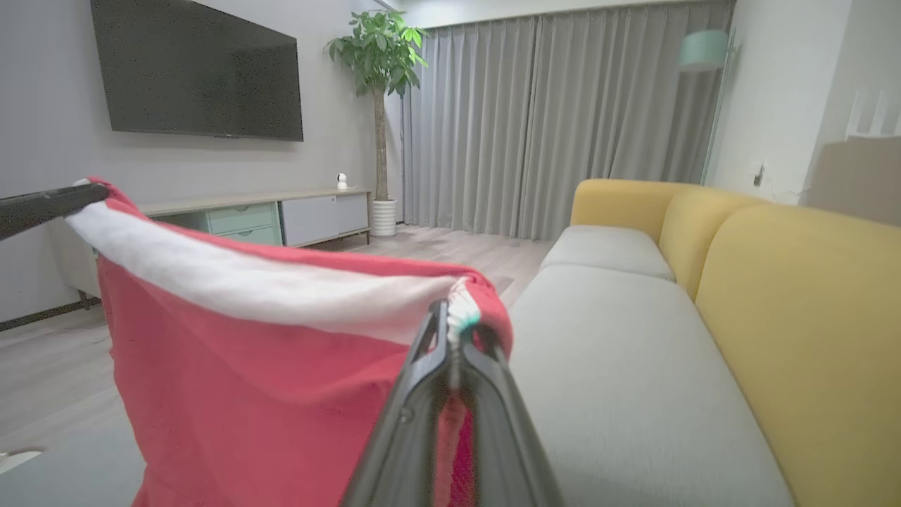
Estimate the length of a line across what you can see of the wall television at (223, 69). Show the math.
Physical span ~ 120.0 cm
Edges: (100, 63), (298, 73)
Span in the image = sqrt((298 - 100)**2 + (73 - 63)**2) = 198 px
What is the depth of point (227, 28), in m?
2.02
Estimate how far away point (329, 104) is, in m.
2.95
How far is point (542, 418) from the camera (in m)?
0.57
